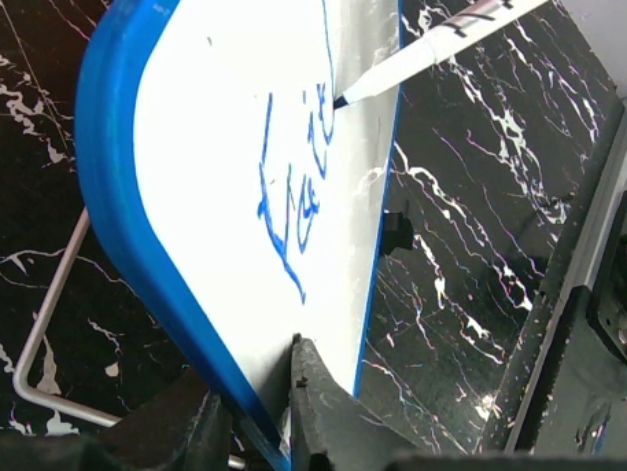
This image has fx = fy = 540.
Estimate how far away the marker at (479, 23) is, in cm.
16.9
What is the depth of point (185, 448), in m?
0.075
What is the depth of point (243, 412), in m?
0.106
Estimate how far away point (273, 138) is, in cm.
12.3
